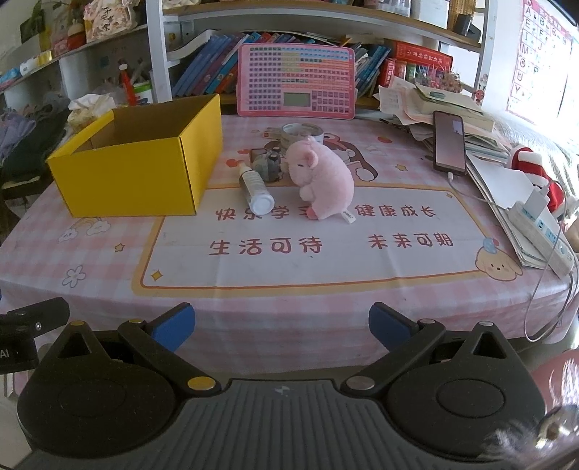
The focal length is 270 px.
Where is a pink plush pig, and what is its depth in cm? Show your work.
Position in the image: (322, 184)
Edge pixels: (299, 138), (340, 215)
Size in the image = sqrt((340 - 299)^2 + (215 - 138)^2) = 87 px
True size ≈ 11.6 cm
Depth = focal length * true size / size in the image = 270 * 11.6 / 87 = 36.0 cm
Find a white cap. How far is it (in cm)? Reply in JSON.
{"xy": [255, 190], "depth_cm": 35.9}
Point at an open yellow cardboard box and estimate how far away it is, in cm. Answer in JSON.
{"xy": [141, 166], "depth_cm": 32.1}
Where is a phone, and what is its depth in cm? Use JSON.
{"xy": [449, 141], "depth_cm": 47.6}
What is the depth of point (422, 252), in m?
0.326
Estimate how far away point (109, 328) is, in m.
0.284
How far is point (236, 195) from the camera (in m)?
0.406
